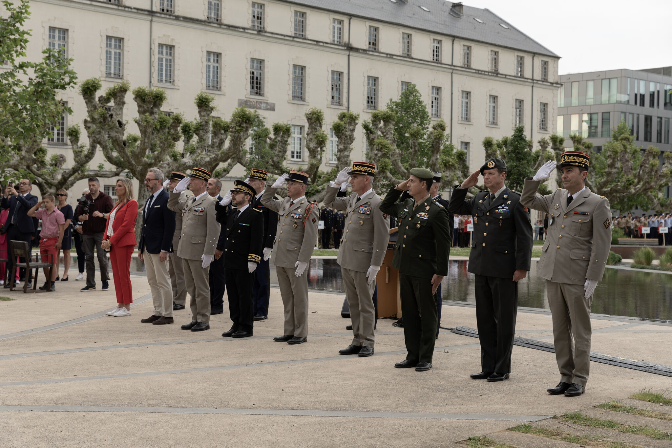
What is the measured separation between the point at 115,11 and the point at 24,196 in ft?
102

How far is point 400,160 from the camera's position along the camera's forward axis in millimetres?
44281

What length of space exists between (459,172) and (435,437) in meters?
42.3

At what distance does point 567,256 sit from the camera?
6.12 m

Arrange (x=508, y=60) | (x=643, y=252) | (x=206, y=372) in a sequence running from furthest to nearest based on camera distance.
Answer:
1. (x=508, y=60)
2. (x=643, y=252)
3. (x=206, y=372)

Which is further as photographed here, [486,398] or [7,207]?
[7,207]

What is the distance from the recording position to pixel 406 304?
7.17m

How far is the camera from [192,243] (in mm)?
9469

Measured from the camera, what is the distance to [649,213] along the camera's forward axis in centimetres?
7312

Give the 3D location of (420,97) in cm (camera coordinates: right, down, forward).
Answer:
(627, -936, 5312)

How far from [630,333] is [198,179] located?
609cm

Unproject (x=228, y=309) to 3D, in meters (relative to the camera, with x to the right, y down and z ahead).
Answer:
(-1.65, 1.32, 11.08)

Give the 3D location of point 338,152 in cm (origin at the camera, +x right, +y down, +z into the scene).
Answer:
(14, -368, 3716)

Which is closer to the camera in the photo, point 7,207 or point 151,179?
point 151,179

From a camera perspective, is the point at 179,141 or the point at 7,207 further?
the point at 179,141

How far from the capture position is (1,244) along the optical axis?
14461 millimetres

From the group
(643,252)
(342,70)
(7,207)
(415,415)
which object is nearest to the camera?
(415,415)

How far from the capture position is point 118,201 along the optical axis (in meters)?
10.3

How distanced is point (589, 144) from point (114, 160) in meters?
31.1

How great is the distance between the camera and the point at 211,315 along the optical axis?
10.6 m

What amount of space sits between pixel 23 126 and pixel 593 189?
40.6 m

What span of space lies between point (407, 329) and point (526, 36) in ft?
201

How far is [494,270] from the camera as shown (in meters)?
6.61
